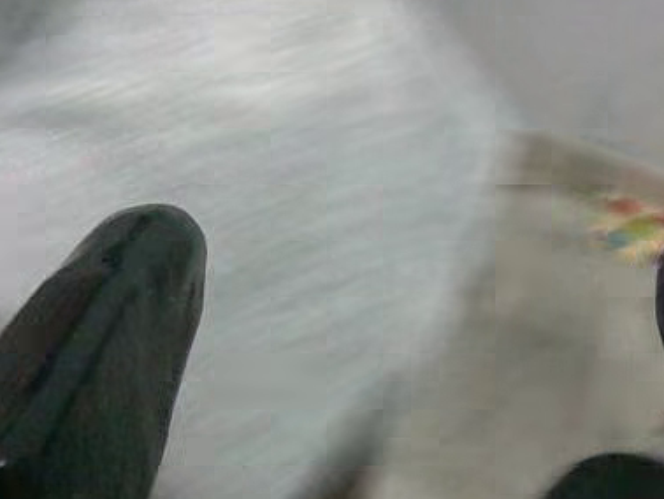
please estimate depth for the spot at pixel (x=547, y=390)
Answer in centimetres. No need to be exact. 98 centimeters
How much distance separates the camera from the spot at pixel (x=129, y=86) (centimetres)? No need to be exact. 17 centimeters
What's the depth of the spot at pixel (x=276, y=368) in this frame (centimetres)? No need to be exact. 20 centimeters
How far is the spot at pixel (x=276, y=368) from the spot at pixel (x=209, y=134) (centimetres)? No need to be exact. 6 centimeters
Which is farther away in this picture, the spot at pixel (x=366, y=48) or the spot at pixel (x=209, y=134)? the spot at pixel (x=366, y=48)
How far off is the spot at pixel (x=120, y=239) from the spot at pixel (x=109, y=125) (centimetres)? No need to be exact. 9 centimeters
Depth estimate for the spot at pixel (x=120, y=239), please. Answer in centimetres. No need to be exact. 9 centimeters
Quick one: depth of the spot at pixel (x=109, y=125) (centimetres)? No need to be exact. 17 centimeters
